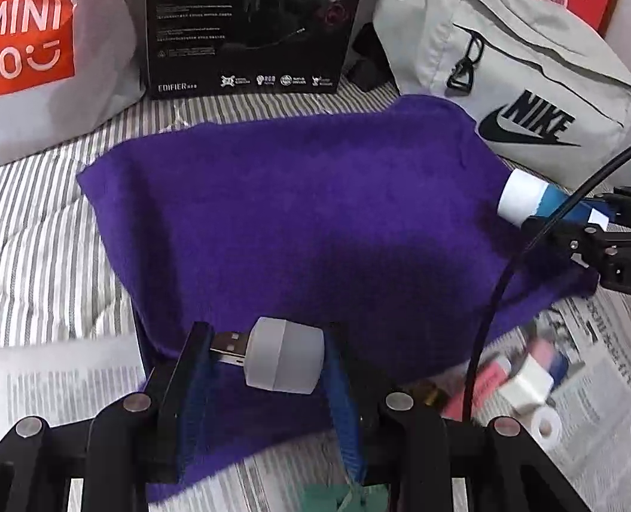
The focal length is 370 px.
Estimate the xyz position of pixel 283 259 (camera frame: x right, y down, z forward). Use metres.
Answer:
(-0.021, 0.002, 0.238)

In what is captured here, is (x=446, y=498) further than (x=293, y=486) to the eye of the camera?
No

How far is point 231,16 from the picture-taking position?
280mm

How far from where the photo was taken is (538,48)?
307 mm

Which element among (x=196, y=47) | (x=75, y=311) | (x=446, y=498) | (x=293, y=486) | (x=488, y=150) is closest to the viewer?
(x=446, y=498)

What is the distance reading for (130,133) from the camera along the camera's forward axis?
29.0 cm

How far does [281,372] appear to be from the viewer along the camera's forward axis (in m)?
0.105

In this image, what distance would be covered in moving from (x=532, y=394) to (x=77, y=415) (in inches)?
10.52

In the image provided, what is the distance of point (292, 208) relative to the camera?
0.869ft

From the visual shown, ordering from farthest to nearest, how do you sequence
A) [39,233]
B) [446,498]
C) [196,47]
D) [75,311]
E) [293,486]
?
1. [196,47]
2. [39,233]
3. [75,311]
4. [293,486]
5. [446,498]

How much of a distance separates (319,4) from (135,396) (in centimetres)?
36.0

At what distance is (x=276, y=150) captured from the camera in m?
0.282

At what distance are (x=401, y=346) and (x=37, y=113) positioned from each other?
0.316 metres

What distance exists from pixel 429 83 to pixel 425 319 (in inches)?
10.02

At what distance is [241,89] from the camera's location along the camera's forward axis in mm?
352

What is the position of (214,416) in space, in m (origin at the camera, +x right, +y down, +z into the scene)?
(-0.049, 0.082, 0.169)

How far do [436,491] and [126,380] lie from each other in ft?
0.566

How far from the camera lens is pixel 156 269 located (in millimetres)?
200

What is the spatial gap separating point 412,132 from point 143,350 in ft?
0.981

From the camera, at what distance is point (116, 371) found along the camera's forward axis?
173 mm

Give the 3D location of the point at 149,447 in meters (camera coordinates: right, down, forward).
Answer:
(-0.033, 0.040, 0.063)

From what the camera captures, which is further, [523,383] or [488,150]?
[488,150]

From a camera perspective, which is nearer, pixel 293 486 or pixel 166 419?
pixel 166 419
